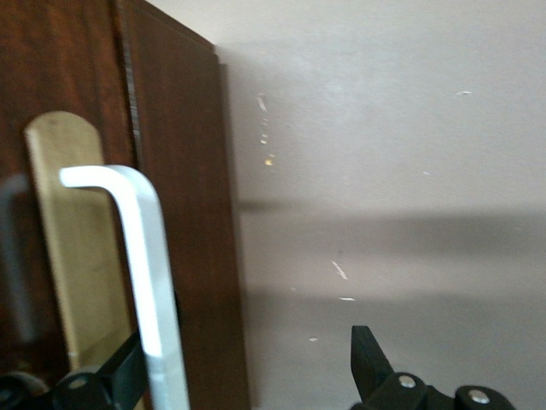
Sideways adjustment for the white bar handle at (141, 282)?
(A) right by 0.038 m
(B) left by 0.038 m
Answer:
(B)
